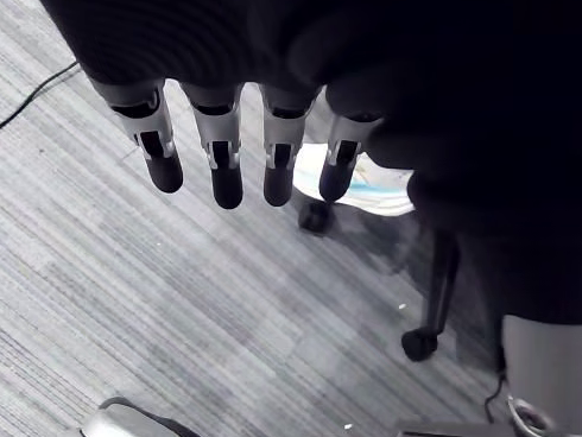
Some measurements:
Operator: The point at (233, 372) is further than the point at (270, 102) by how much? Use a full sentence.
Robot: The extra depth of the point at (233, 372) over the point at (270, 102) is 44.7 cm.
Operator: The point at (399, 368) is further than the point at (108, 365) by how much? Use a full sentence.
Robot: The extra depth of the point at (399, 368) over the point at (108, 365) is 14.1 cm.
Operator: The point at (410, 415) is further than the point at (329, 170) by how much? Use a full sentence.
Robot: The extra depth of the point at (410, 415) over the point at (329, 170) is 47.9 cm.
